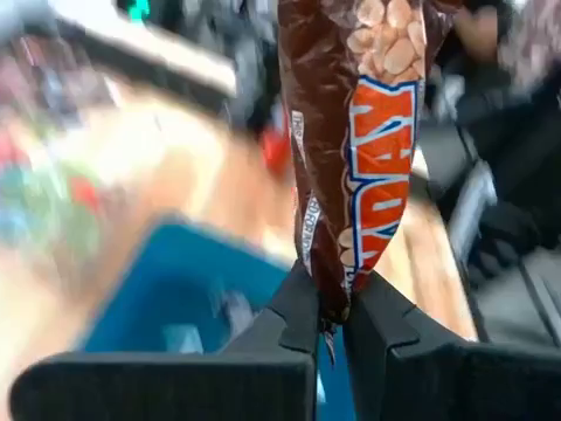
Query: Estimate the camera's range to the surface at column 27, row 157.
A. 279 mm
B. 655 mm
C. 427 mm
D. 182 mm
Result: C.
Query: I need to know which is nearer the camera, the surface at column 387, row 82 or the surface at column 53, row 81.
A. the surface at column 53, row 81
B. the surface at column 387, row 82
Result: B.
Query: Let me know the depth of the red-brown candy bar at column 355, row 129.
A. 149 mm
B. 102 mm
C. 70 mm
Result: C.
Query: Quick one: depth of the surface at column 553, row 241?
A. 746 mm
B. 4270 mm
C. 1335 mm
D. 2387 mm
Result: A.
